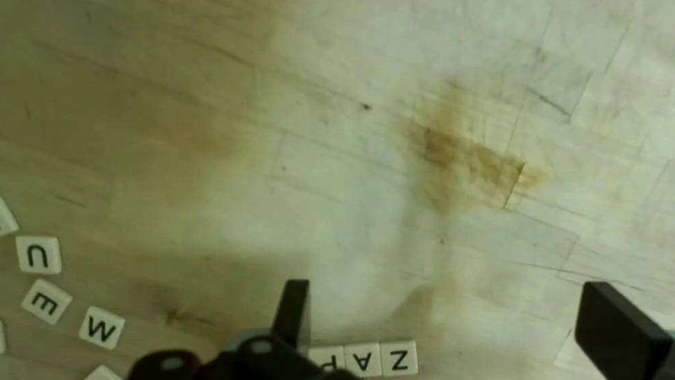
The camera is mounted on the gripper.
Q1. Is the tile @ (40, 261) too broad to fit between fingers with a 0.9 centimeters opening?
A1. yes

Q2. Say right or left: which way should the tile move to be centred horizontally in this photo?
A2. right

